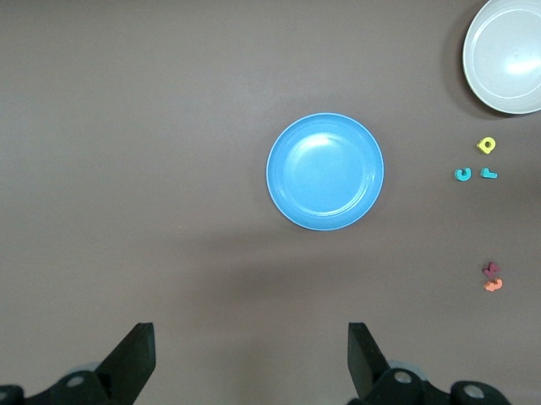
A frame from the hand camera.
fingertips → the blue plate at (324, 172) (cm): 43
